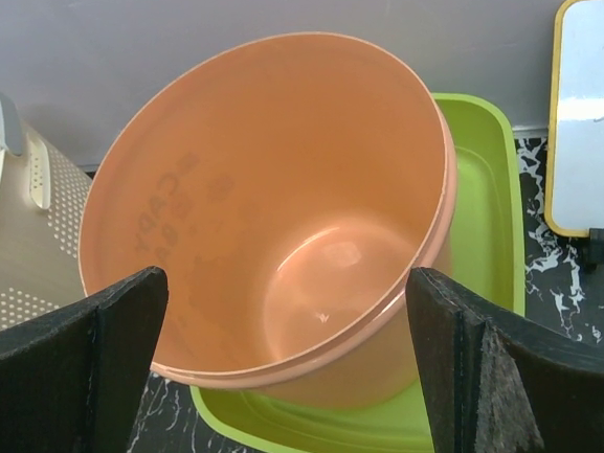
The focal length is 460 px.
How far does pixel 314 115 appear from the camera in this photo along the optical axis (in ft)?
1.218

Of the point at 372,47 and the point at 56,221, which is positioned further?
the point at 56,221

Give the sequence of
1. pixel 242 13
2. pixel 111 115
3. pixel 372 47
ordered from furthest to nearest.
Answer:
1. pixel 111 115
2. pixel 242 13
3. pixel 372 47

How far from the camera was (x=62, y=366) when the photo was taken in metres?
0.084

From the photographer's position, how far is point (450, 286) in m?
0.120

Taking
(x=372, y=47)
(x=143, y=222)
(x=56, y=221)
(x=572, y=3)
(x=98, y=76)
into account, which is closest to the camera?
(x=372, y=47)

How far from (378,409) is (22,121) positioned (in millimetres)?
507

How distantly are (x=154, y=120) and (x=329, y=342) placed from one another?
0.220 meters

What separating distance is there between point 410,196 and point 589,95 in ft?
0.584

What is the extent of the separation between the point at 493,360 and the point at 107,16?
1.770 feet

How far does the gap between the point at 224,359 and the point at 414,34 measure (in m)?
0.353

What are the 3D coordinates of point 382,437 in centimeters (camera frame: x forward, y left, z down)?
(39.2, -7.0, 18.3)

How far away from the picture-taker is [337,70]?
32.2 centimetres

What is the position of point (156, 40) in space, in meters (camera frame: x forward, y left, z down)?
(0.507, 0.163, -0.209)

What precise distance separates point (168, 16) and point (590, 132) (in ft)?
1.403

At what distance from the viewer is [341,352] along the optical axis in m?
0.209

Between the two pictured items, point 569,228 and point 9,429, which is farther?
point 569,228

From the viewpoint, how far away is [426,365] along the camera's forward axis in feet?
0.418

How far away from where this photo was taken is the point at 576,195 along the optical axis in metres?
0.400

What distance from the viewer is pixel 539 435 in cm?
6.8

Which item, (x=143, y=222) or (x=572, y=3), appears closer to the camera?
(x=143, y=222)

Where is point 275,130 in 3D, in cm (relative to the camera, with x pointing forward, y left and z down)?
(38.7, 2.2, -8.2)

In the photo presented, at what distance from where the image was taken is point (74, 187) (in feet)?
1.925
